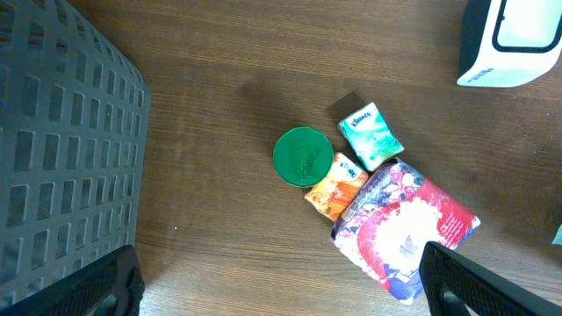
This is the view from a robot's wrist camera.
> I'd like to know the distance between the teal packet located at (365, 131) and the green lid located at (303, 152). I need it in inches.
Best guess: 4.0 in.
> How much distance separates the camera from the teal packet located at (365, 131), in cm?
That's 36.0 cm.
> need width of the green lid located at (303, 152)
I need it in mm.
About 65 mm, judging by the image.
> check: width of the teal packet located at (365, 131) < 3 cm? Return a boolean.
false
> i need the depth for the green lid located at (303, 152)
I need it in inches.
About 12.2 in from the camera.
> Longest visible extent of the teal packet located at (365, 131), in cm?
It's 7.2 cm long.
